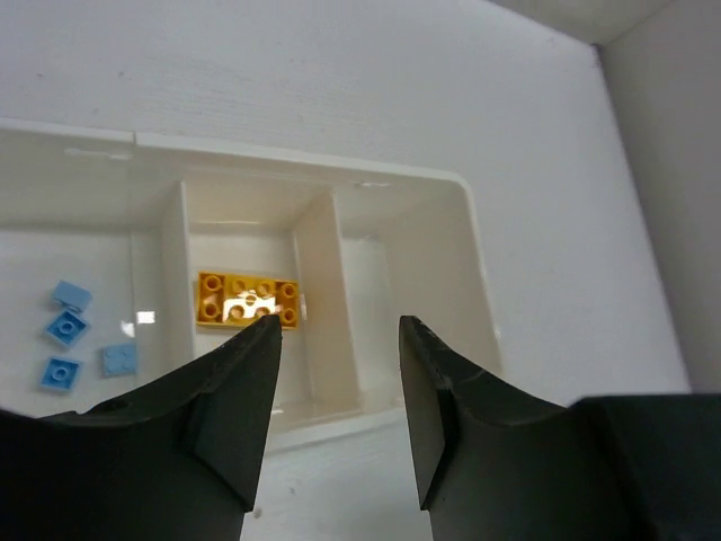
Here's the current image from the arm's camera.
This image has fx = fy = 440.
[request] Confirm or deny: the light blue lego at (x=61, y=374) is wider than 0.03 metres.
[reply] No
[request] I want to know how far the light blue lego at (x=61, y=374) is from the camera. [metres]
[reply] Roughly 0.225 metres
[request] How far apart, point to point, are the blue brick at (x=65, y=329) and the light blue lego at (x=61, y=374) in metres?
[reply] Roughly 0.023 metres
